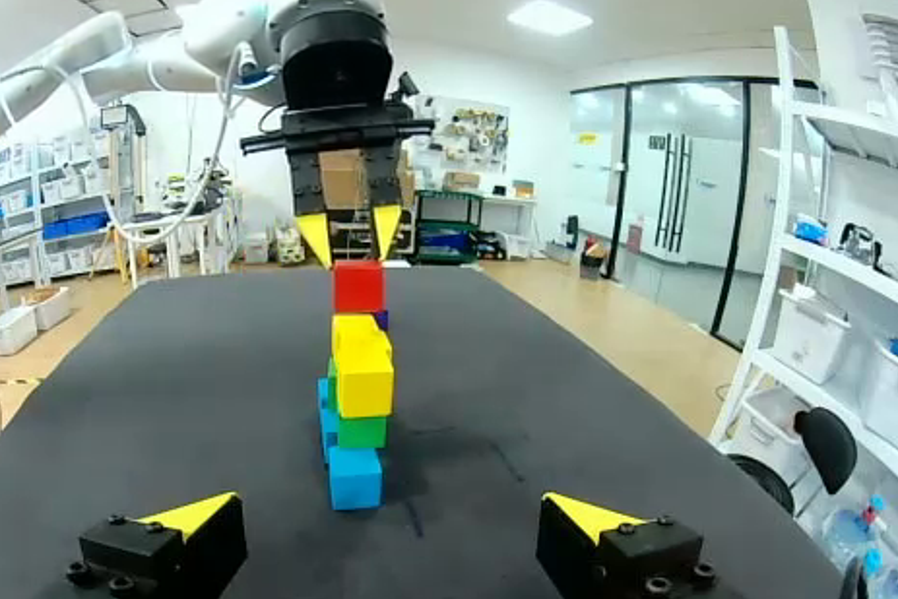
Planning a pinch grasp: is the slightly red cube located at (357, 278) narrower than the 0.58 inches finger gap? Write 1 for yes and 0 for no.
0

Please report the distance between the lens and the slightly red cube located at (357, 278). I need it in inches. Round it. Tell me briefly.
Somewhere near 10 inches.

